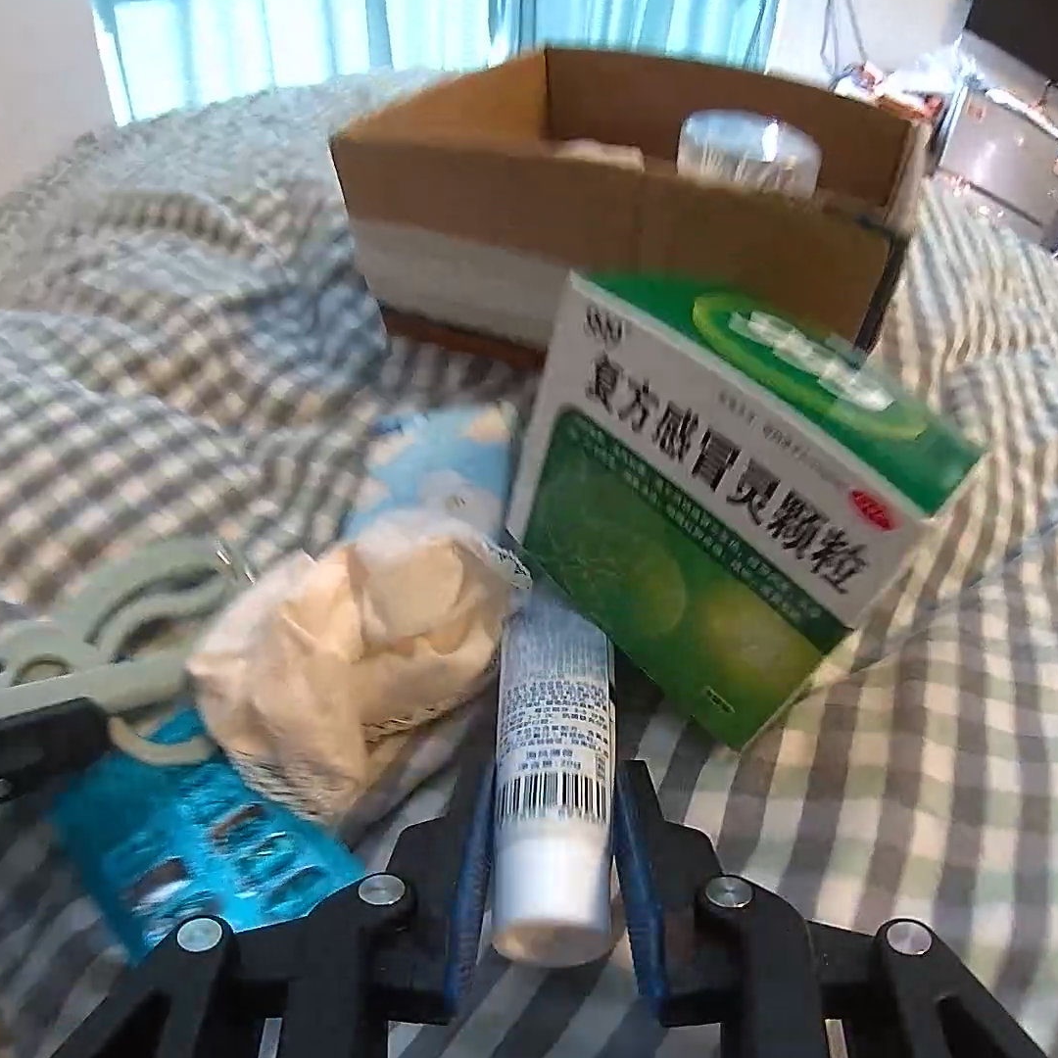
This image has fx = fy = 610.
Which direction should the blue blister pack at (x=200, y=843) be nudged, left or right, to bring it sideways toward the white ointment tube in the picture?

Right

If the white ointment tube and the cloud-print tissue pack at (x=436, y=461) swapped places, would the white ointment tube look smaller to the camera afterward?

Yes

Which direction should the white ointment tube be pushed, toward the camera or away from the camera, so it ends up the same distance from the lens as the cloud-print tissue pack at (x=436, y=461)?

Away from the camera

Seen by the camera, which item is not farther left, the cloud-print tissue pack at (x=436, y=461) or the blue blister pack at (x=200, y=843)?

The cloud-print tissue pack

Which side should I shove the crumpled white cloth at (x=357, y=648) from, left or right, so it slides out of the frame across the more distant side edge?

Left

